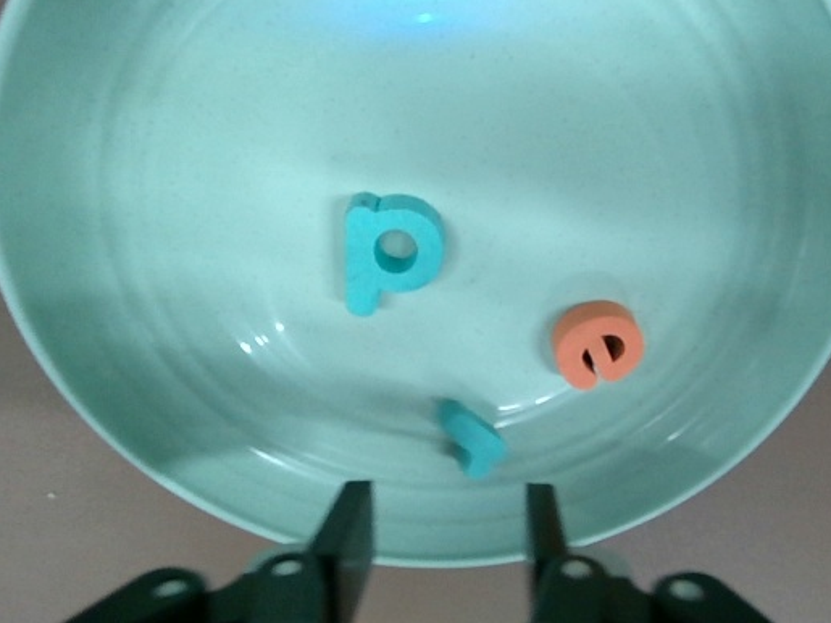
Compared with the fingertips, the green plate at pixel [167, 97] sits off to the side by 6.1 centimetres to the left.
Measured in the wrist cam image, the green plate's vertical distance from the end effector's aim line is 10.5 centimetres up.
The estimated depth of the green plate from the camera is 13.5 centimetres.
